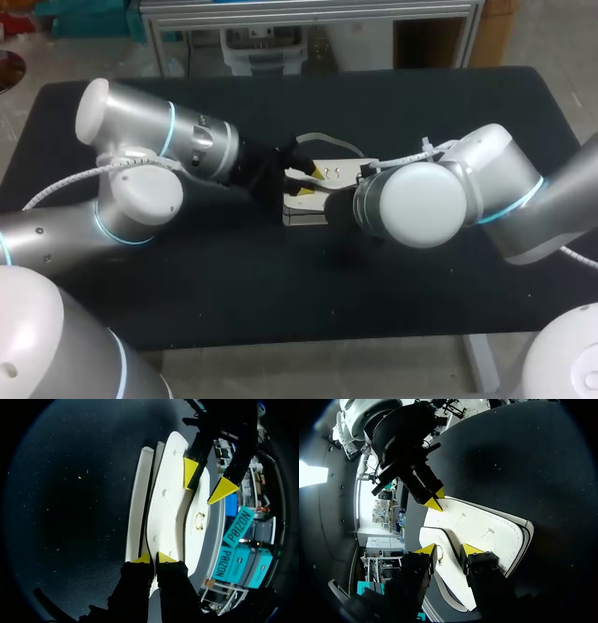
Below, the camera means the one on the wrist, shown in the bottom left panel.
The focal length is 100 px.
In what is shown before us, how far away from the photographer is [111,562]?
0.332 feet

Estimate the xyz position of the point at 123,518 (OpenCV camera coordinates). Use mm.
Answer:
(-36, 4, 111)

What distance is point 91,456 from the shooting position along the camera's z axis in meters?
0.08

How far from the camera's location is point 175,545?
0.13 metres

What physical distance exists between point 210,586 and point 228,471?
3.619 feet

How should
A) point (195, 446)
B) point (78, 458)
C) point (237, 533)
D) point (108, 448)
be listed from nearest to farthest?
point (78, 458)
point (108, 448)
point (195, 446)
point (237, 533)

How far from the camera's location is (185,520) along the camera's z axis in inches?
5.10

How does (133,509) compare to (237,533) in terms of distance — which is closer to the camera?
(133,509)

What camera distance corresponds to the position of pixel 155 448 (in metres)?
0.13

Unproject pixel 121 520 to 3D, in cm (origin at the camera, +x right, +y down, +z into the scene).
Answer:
(-3.8, 0.6, 10.9)

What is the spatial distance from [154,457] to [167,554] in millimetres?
139

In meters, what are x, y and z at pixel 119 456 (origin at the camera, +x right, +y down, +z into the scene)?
(-0.042, -0.070, 0.099)

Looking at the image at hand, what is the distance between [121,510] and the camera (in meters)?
0.11

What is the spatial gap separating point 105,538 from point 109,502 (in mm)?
40

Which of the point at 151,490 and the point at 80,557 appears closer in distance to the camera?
the point at 80,557

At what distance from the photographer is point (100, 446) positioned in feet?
0.27

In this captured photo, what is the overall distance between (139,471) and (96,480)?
0.06 m

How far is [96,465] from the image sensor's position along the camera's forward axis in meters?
0.08

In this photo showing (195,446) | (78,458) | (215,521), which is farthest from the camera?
(215,521)

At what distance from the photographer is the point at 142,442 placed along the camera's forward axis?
0.384 ft

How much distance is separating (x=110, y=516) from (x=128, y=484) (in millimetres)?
42

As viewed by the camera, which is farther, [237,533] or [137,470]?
[237,533]

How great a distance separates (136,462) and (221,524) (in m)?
0.84
